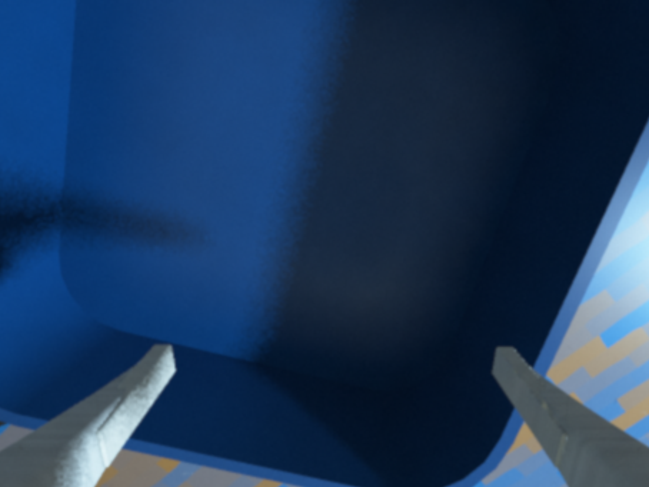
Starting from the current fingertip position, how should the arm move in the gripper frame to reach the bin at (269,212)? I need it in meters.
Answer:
left: 0.034 metres / up: 0.031 metres / forward: 0.084 metres
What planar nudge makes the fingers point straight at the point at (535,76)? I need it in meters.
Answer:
right: 0.093 metres / up: 0.095 metres
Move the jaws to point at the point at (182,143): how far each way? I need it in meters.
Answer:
left: 0.074 metres / up: 0.065 metres
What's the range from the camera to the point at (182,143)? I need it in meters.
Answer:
approximately 0.176 metres
